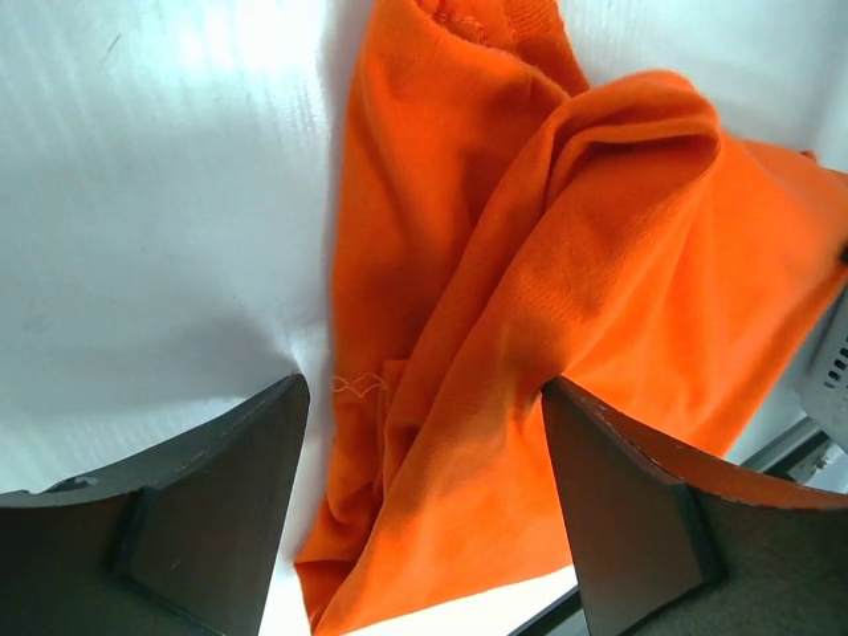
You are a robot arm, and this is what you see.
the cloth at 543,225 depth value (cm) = 12.9
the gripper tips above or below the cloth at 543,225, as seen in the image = below
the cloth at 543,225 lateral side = right
